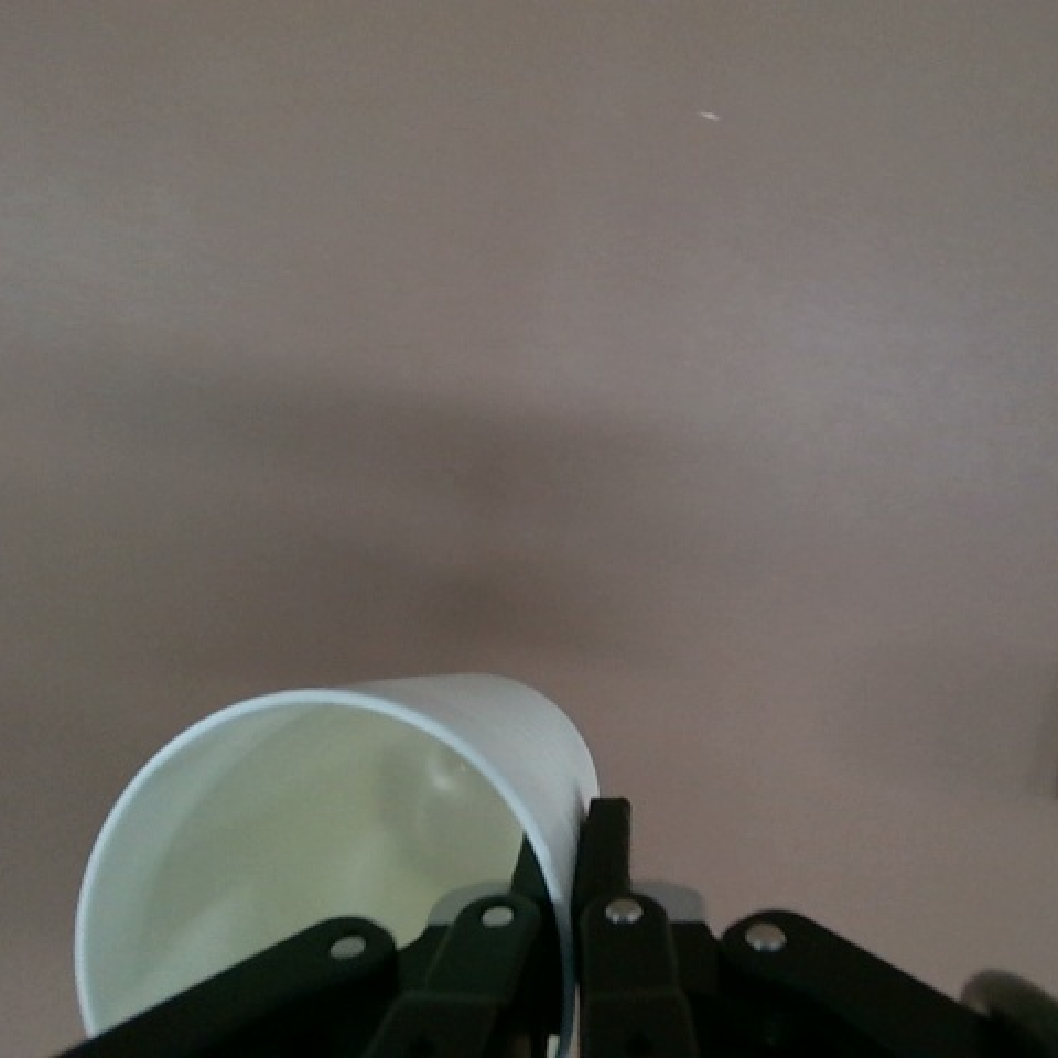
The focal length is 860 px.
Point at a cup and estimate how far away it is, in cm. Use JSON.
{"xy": [300, 810], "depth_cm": 17.6}
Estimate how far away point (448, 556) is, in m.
0.393
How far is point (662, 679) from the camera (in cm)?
39.6
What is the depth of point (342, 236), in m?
0.375
